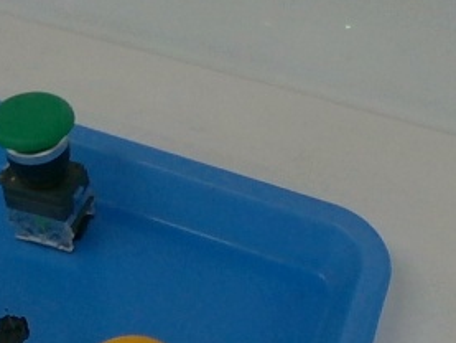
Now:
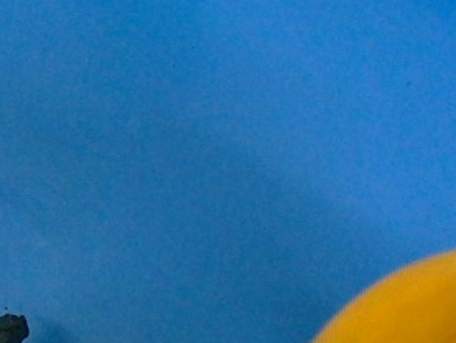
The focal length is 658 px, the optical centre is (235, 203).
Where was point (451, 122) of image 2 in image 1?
[199, 308]
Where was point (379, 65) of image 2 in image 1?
[165, 290]
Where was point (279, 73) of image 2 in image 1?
[121, 304]
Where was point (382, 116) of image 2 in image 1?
[168, 312]
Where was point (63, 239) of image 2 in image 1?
out of view
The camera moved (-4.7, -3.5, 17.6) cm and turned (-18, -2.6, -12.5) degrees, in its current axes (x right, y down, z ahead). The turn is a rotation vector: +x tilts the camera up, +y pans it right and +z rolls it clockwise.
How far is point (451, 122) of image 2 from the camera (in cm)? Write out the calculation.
Same point in image 1: (199, 308)
Lens distortion: small
Without the rotation = (199, 308) rotated by (18, 2.6, 12.5) degrees = (230, 94)
Disparity in x = 230 - 451 = -221 px
Pixels from centre = 230 - 235 = -5 px
Depth = (focal length · move right - pixels from centre · move ahead) / disparity = (658 · (-4.7) - (-5) · 17.6) / (-221) = (-3092.6 - (-88)) / (-221) = -3004.6 / (-221) = 13.6 cm
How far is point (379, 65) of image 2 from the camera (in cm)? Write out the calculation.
Same point in image 1: (165, 290)
Lens distortion: small
Without the rotation = (165, 290) rotated by (18, 2.6, 12.5) degrees = (200, 69)
Disparity in x = 200 - 379 = -179 px
Pixels from centre = 200 - 235 = -35 px
Depth = (focal length · move right - pixels from centre · move ahead) / disparity = (658 · (-4.7) - (-35) · 17.6) / (-179) = (-3092.6 - (-616)) / (-179) = -2476.6 / (-179) = 13.8 cm
